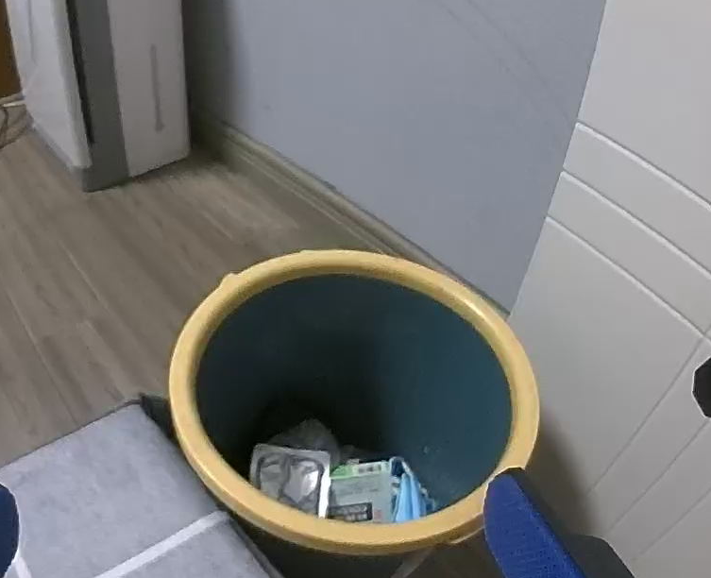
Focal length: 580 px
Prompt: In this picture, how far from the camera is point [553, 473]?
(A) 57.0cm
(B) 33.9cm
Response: (A)

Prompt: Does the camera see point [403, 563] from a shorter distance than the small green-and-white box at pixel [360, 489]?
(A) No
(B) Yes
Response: (B)

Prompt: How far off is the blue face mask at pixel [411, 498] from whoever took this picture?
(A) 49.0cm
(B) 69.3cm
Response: (A)

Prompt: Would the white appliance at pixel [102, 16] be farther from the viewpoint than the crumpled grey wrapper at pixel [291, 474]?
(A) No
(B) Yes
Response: (B)

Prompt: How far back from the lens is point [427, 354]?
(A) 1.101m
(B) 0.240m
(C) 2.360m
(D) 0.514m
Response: (D)

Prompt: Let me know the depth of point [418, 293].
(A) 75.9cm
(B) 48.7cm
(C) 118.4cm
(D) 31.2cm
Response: (B)

